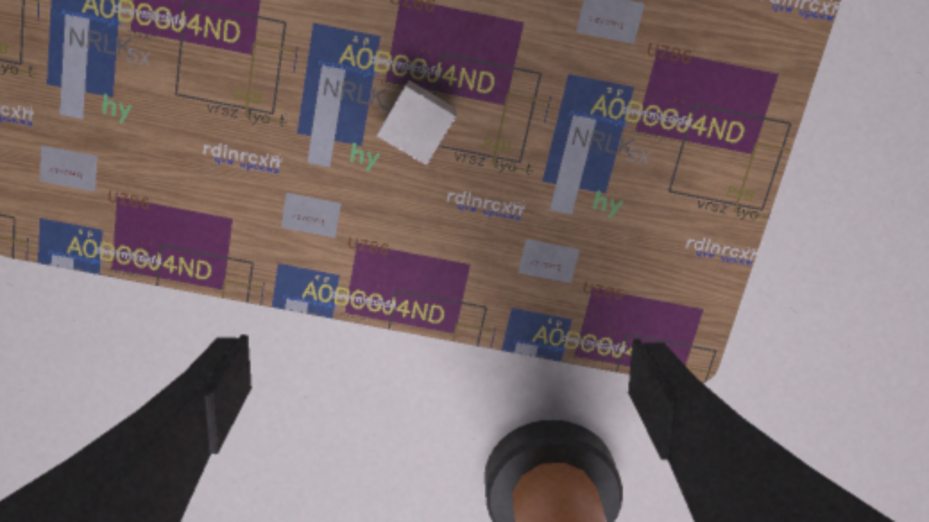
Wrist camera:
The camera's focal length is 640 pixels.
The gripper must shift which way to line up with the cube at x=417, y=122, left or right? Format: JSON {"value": "left"}
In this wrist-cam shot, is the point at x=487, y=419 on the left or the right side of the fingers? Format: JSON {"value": "right"}
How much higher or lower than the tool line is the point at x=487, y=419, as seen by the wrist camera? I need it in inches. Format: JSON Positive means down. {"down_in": 8}
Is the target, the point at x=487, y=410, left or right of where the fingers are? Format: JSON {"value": "right"}
